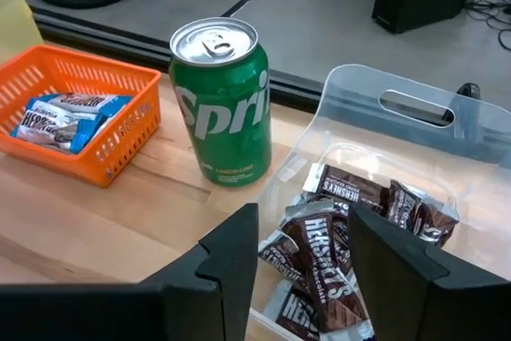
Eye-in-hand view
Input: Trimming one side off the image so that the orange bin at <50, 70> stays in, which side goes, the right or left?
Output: Right.
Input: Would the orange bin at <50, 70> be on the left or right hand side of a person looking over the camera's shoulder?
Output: Left.
